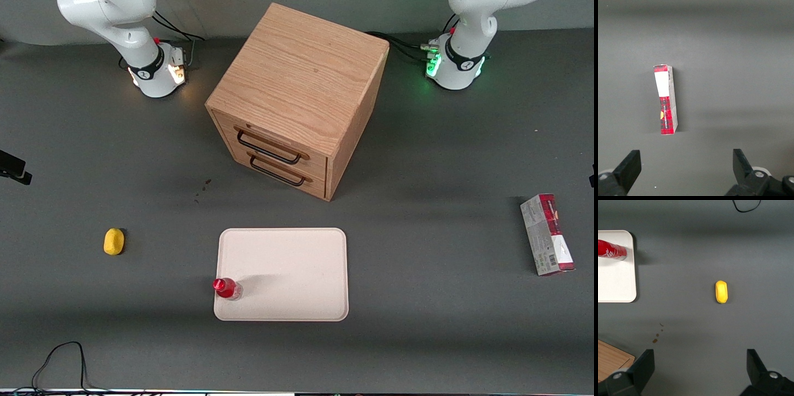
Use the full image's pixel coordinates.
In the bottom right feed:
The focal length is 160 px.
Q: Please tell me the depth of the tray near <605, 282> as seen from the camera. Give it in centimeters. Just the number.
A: 63.0
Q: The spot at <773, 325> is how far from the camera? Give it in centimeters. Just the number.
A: 59.0
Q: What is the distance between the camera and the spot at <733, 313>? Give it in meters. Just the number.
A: 0.599
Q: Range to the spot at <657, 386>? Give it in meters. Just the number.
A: 0.674
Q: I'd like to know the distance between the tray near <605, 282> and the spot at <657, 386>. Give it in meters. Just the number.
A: 0.475
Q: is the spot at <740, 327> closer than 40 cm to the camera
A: no
